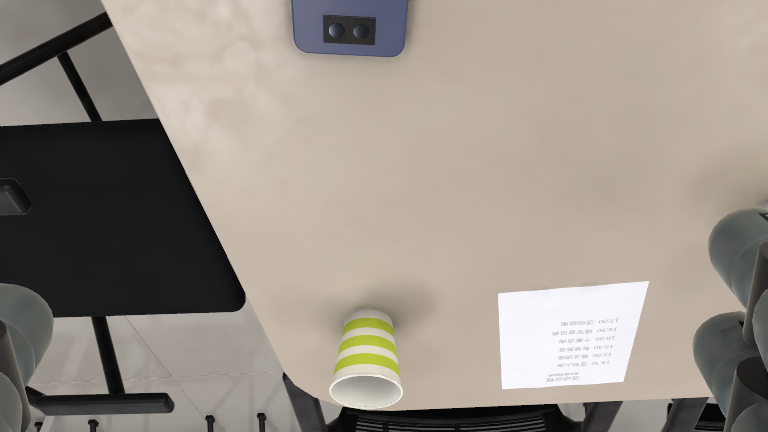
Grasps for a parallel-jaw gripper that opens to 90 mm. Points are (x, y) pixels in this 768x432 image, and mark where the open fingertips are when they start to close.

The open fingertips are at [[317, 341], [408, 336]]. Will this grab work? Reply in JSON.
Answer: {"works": false, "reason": "slips"}

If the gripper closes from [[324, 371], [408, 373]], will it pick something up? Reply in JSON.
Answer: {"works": true}

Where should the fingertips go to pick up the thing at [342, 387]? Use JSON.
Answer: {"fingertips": [[323, 363], [410, 366]]}

